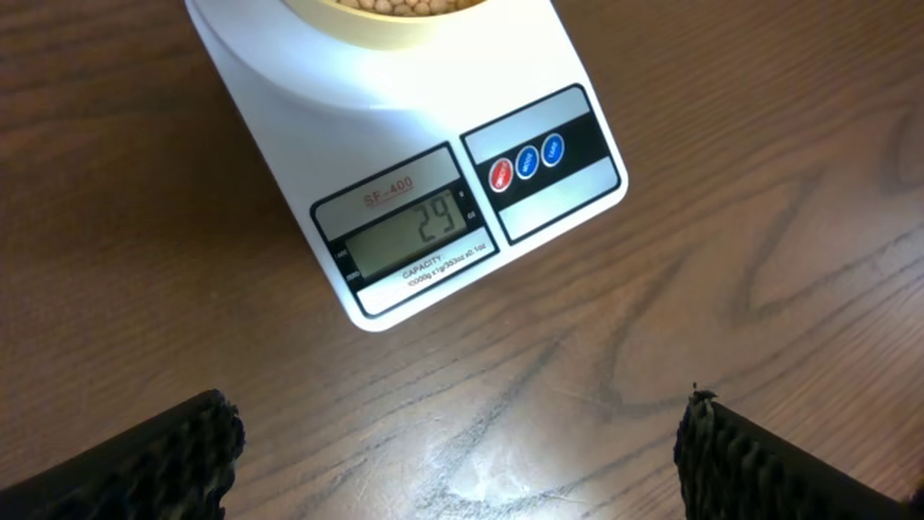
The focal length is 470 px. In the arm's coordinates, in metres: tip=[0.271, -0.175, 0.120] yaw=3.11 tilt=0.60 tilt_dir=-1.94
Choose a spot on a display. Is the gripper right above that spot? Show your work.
Display: pixel (412, 231)
Going straight down, the gripper lands at: (403, 361)
Error right in the picture: about 0.001 m
Error up in the picture: about 0.058 m
Picture right, in the arm's axes = (cos(yaw), sin(yaw)) = (cos(3.11), sin(3.11)) = (-1.000, 0.032)
Picture up, in the arm's axes = (-sin(yaw), cos(yaw)) = (-0.032, -1.000)
Move = error right * picture right + error up * picture up = 0.001 * (-1.000, 0.032) + 0.058 * (-0.032, -1.000) = (-0.003, -0.058) m
Goal = tip + move = (0.271, -0.175) + (-0.003, -0.058) = (0.268, -0.233) m
Distance to move = sqrt((-0.003)^2 + (-0.058)^2) = 0.058 m
Lined up (within 0.02 m)? 0.058 >= 0.02, so no
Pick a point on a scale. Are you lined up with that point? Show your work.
Scale: pixel (438, 146)
Going straight down, the gripper lands at: (403, 361)
Error right in the picture: about 0.011 m
Error up in the picture: about 0.095 m
Picture right, in the arm's axes = (cos(yaw), sin(yaw)) = (cos(3.11), sin(3.11)) = (-1.000, 0.032)
Picture up, in the arm's axes = (-sin(yaw), cos(yaw)) = (-0.032, -1.000)
Move = error right * picture right + error up * picture up = 0.011 * (-1.000, 0.032) + 0.095 * (-0.032, -1.000) = (-0.014, -0.095) m
Goal = tip + move = (0.271, -0.175) + (-0.014, -0.095) = (0.257, -0.270) m
Distance to move = sqrt((-0.014)^2 + (-0.095)^2) = 0.096 m
Lined up (within 0.02 m)? 0.096 >= 0.02, so no
